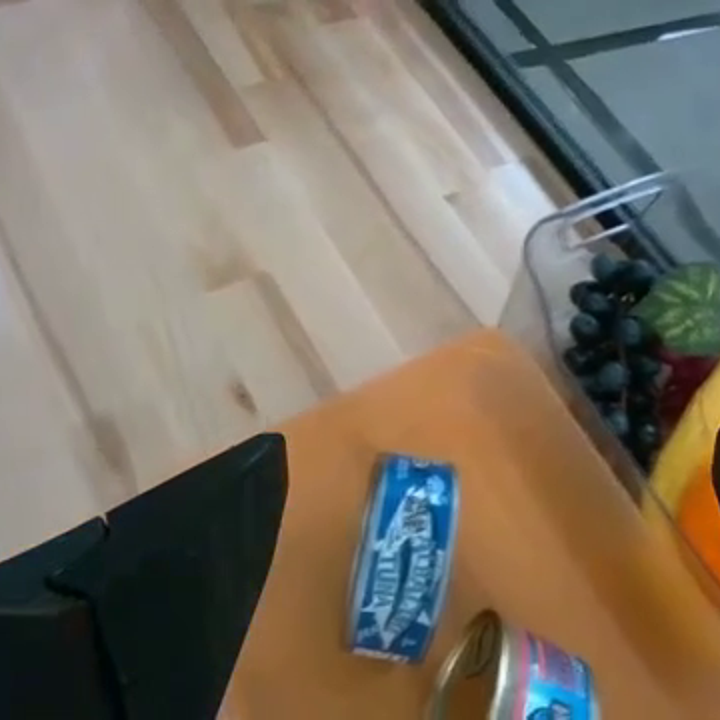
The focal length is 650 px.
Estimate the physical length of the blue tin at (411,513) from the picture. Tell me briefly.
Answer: Somewhere around 77 mm.
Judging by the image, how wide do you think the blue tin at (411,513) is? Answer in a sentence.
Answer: It's about 34 mm across.
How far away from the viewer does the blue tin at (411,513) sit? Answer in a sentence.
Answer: Its depth is about 248 mm.
